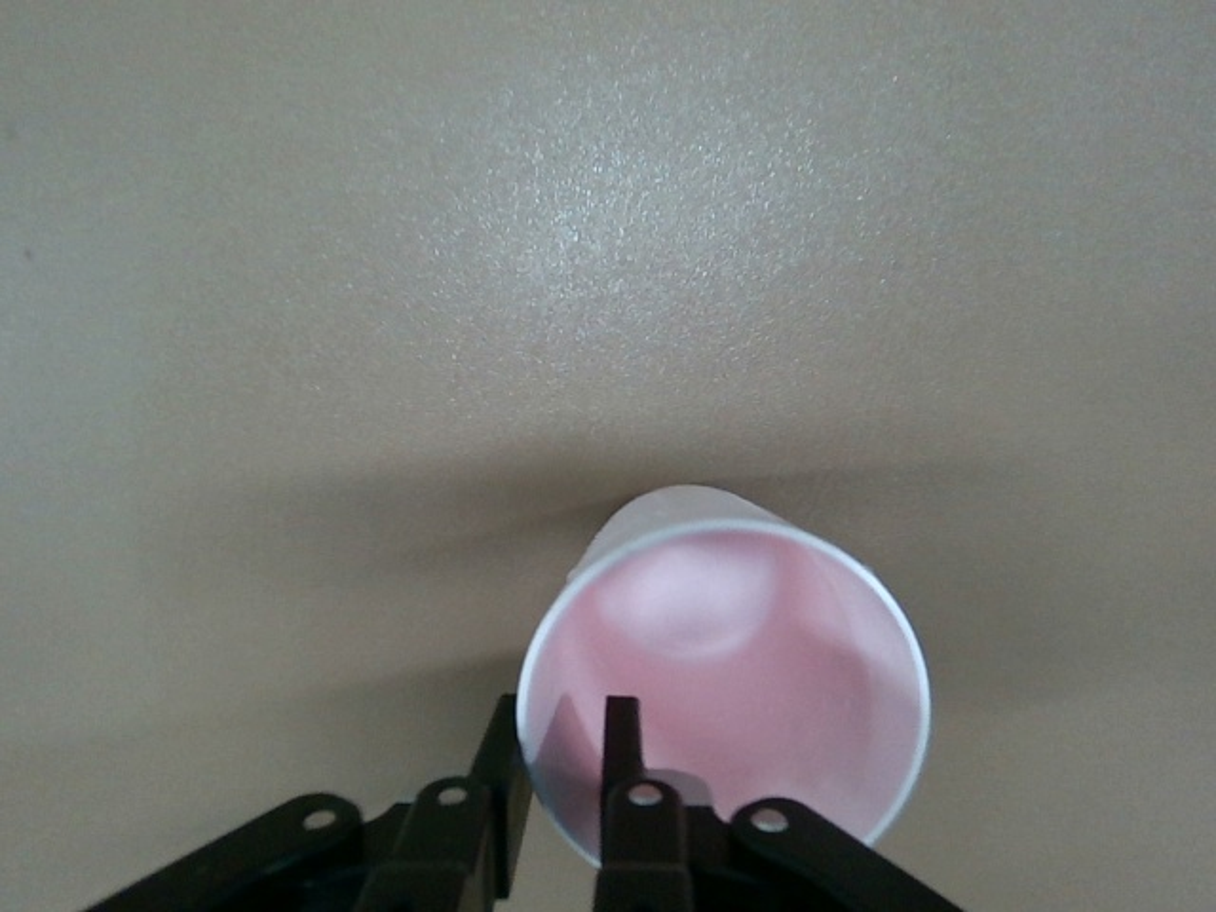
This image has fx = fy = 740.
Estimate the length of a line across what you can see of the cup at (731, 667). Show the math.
Physical size ~ 7.3 cm
Edges: (520, 682), (920, 654)
Apparent size = sqrt((920 - 520)**2 + (682 - 654)**2) = 401 px
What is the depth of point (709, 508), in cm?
16.0
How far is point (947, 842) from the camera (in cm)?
22.8
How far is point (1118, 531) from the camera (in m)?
0.21
